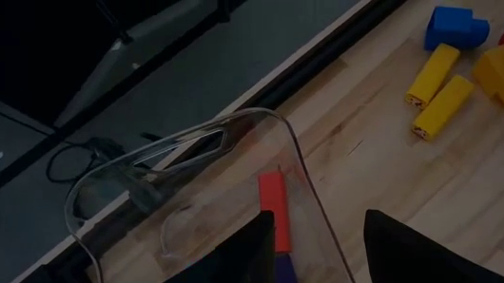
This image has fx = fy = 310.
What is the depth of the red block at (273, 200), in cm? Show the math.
True span ~ 7.4 cm
Opposite edges: (271, 173), (278, 252)
Span in pixels = sqrt((278 - 271)**2 + (252 - 173)**2) = 79 px
Depth = focal length * true span / span in pixels = 310 * 7.4 / 79 = 29.0 cm
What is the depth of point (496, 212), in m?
0.28
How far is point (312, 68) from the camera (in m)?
0.34
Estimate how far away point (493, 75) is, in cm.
30.3
